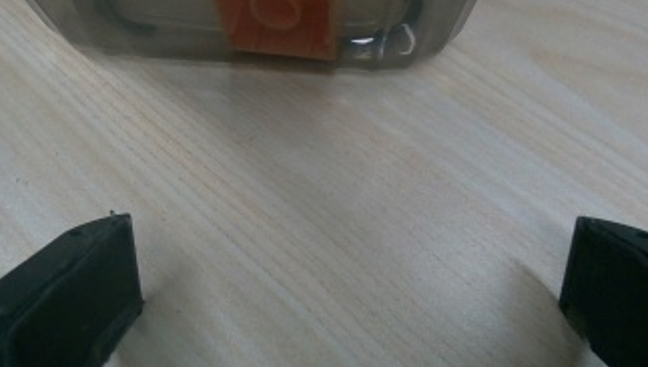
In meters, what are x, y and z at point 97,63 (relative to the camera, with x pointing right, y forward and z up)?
(-0.068, 0.130, 0.036)

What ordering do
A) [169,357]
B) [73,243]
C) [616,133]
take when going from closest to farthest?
[73,243]
[169,357]
[616,133]

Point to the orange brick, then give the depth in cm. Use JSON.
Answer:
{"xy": [273, 7], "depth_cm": 10.9}

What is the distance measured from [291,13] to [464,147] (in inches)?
2.23

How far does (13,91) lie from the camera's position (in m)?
0.124

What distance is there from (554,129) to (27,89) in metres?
0.151

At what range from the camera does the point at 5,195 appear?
0.108 m

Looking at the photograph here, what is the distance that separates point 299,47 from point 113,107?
5.5cm

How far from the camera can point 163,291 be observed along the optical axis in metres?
0.098

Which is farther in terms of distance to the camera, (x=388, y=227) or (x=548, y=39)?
(x=548, y=39)

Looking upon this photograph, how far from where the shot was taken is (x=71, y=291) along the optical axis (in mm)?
63

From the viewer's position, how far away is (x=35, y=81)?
0.415ft

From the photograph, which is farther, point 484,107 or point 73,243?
point 484,107

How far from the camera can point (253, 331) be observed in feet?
0.309

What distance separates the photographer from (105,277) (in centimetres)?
7.2

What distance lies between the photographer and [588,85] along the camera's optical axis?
5.11 inches

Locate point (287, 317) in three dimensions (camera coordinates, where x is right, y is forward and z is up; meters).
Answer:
(-0.008, 0.096, -0.030)

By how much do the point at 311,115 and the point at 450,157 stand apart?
3.9 centimetres
